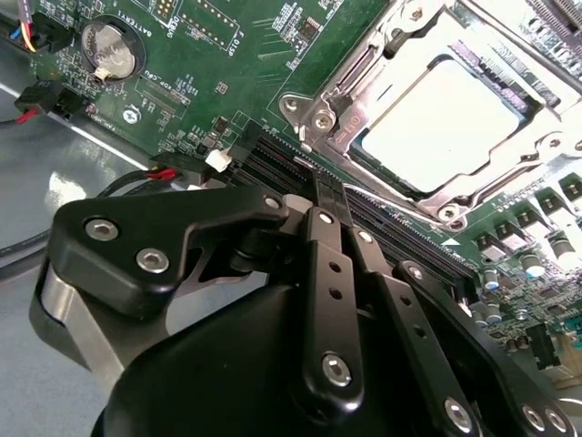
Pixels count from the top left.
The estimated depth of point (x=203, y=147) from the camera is 6 in.
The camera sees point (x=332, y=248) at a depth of 4 in.
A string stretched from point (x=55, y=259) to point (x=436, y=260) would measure 6 in.
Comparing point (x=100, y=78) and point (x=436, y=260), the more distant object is point (x=436, y=260).
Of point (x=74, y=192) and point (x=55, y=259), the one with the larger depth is point (x=74, y=192).
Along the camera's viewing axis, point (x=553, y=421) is 3 in out.
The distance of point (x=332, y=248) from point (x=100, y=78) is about 4 in.
